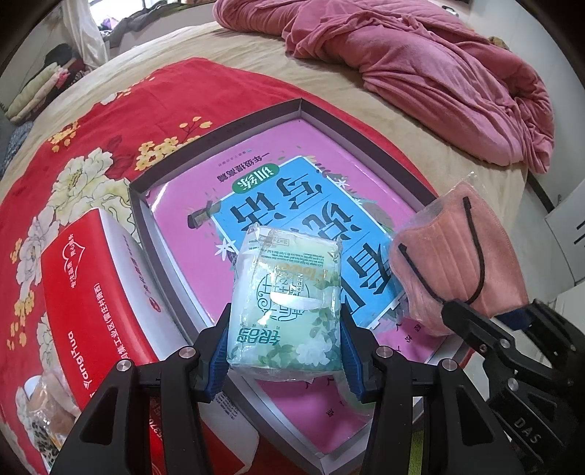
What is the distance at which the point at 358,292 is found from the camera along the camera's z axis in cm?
16.8

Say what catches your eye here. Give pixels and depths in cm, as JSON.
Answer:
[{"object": "green tissue pack", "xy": [287, 303], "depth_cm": 10.1}]

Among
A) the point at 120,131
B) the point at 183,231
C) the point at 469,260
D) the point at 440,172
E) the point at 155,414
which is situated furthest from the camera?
the point at 120,131

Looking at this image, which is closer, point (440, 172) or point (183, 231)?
point (183, 231)

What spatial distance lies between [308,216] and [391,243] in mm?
75

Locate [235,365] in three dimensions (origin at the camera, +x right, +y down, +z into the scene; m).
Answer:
(-0.023, 0.050, 0.087)

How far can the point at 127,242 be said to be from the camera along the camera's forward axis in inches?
5.15

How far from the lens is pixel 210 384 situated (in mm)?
67

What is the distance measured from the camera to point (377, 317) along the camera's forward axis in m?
0.160

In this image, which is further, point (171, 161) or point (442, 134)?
point (442, 134)

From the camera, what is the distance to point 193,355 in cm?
7.5

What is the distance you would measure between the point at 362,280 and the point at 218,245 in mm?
121

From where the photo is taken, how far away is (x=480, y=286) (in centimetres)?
10.4

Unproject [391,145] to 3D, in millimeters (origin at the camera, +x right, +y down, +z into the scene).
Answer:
(120, -122, 225)

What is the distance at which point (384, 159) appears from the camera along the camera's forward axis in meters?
0.201

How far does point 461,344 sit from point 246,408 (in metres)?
0.168

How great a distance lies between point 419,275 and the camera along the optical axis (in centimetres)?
13.7

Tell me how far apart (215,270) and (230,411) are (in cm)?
11.0
